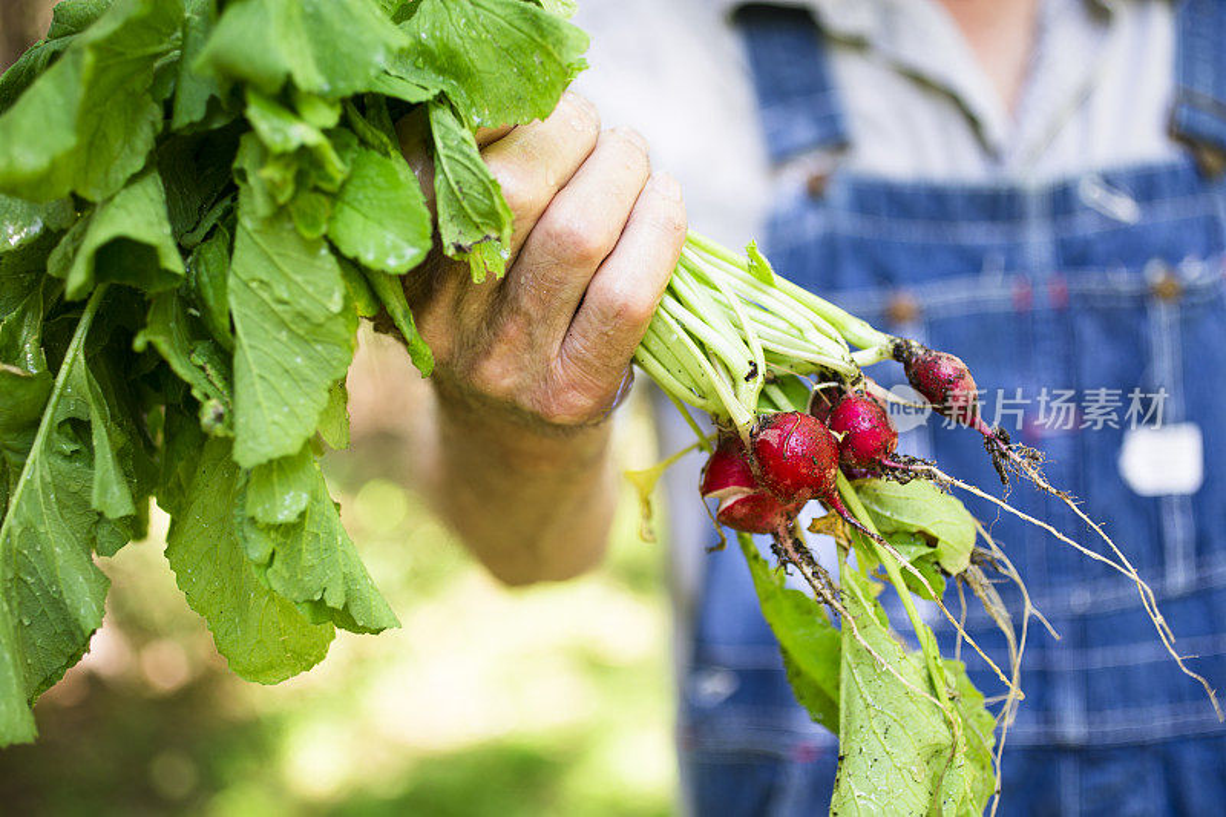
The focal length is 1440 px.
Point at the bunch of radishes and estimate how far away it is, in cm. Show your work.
Position in the image: (819, 416)
Endpoints: (658, 310), (1219, 710)
Size in pixels = √((1219 − 658)² + (710 − 310)²) = 689 px
Physical size ≈ 20.4 cm
Distance = focal length × physical size ÷ size in pixels = 1440 × 20.4 ÷ 689 = 42.6 cm
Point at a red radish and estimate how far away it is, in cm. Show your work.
Position in the image: (742, 492)
Endpoints: (711, 454), (774, 532)
Size in pixels = √((774 − 711)² + (532 − 454)²) = 100 px
Physical size ≈ 3.0 cm
Distance = focal length × physical size ÷ size in pixels = 1440 × 3.0 ÷ 100 = 43.2 cm
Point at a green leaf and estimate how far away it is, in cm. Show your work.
Position in the image: (284, 334)
Endpoints: (281, 454), (287, 218)
Size in pixels = √((287 − 281)² + (454 − 218)²) = 236 px
Physical size ≈ 5.8 cm
Distance = focal length × physical size ÷ size in pixels = 1440 × 5.8 ÷ 236 = 35.4 cm
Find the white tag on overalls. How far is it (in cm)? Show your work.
Position in the image: (1163, 460)
Endpoints: (1121, 465), (1203, 456)
Size in pixels = √((1203 − 1121)² + (465 − 456)²) = 82 px
Physical size ≈ 3.4 cm
Distance = focal length × physical size ÷ size in pixels = 1440 × 3.4 ÷ 82 = 59.7 cm
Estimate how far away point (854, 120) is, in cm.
62.6
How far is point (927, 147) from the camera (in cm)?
63.3
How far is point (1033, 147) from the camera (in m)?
0.620
